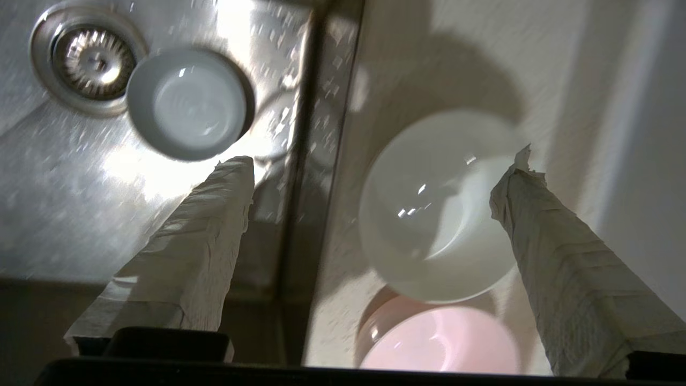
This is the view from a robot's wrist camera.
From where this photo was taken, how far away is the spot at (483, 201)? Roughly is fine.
28 centimetres.
